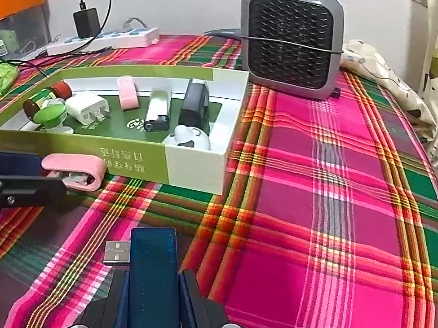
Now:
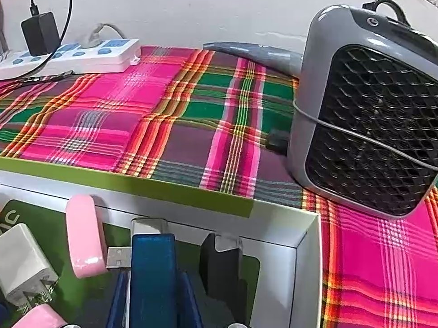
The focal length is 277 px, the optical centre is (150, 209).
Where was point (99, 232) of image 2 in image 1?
[134, 86]
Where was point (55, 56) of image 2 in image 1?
[98, 37]
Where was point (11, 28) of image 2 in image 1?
[54, 25]
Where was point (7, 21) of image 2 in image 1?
[52, 18]
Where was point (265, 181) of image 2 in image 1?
hidden
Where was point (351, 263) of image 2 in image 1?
[283, 109]
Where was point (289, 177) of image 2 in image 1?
hidden
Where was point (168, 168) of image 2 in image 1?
hidden
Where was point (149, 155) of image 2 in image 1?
hidden
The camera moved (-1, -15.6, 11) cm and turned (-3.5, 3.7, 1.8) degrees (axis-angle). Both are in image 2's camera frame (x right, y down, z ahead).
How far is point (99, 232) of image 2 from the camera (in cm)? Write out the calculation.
Same point in image 1: (134, 86)
Lens distortion: too large to triangulate
Depth ~ 14.7 cm
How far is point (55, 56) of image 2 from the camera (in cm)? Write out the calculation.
Same point in image 1: (98, 37)
Lens distortion: too large to triangulate
Depth ~ 34.3 cm
